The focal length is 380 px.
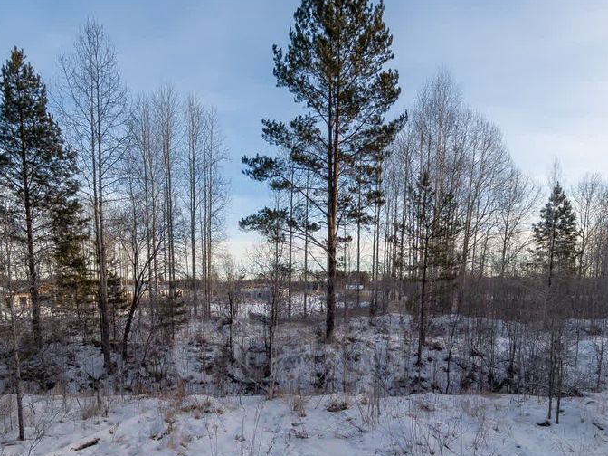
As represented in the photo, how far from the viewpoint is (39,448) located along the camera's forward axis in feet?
19.7

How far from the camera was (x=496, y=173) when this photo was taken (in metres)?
25.9

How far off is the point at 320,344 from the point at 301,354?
0.96 m

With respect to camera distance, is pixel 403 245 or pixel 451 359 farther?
pixel 403 245

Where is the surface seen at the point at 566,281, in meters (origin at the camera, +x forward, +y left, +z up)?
(25.40, -17.06, -3.60)

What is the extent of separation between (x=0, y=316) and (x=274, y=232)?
9743 mm

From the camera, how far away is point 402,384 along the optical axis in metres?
15.0

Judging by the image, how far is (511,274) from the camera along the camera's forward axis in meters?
27.7

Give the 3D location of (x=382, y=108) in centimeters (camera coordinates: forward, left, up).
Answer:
(1479, -291, 448)

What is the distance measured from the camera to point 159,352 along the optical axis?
16.1m

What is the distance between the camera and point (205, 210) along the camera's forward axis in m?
24.5

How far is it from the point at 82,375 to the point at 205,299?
25.4 ft

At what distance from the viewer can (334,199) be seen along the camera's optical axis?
48.7 feet

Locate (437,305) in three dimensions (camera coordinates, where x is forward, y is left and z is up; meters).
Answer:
(22.59, -7.80, -4.63)

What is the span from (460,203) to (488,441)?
65.7 feet

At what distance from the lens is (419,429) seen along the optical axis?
6951 millimetres

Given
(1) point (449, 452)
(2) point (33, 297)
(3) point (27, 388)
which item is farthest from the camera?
(3) point (27, 388)

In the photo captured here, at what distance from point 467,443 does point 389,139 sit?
36.2 feet

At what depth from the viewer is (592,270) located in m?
35.9

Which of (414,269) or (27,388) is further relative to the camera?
(414,269)

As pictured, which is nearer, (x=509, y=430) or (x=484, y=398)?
(x=509, y=430)

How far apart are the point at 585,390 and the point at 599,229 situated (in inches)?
1271

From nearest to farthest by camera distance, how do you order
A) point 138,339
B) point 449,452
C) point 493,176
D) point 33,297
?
1. point 449,452
2. point 33,297
3. point 138,339
4. point 493,176
